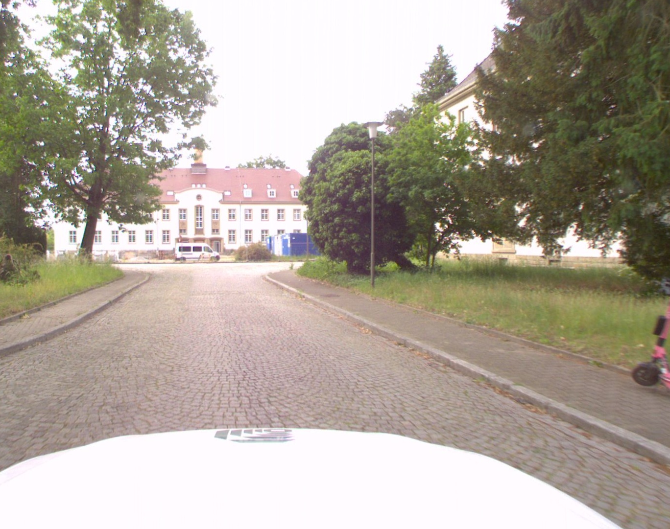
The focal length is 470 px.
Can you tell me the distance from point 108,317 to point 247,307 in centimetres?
352

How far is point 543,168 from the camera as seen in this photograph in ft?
37.6

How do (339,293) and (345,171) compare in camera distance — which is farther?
(345,171)

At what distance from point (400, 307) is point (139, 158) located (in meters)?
22.3

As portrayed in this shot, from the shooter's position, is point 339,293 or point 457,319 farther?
point 339,293

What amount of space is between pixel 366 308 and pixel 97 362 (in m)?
7.54

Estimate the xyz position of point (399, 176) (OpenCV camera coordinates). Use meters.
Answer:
(2.14, -3.16, 17.75)

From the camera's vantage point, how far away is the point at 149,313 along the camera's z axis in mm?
11316

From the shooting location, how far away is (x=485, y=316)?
9.95m

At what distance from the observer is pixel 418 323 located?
10.2 metres

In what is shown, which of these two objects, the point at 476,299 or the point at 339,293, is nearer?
the point at 476,299

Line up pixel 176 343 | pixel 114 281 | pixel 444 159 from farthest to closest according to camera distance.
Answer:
pixel 114 281 → pixel 444 159 → pixel 176 343

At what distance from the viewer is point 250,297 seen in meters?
14.9

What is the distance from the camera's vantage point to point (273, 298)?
14931mm

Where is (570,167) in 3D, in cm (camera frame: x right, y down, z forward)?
(481, -204, 1109)

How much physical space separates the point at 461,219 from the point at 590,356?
12.4 metres

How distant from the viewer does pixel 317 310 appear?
1283 centimetres

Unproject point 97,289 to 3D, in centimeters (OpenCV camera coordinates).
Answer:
(-918, 98, 1702)

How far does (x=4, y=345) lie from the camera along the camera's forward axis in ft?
22.8

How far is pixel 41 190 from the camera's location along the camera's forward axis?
2426 centimetres

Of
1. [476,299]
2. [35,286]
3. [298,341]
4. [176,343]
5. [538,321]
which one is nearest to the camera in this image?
[176,343]

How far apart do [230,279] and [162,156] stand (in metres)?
11.1

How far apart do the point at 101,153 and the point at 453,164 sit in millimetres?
21068
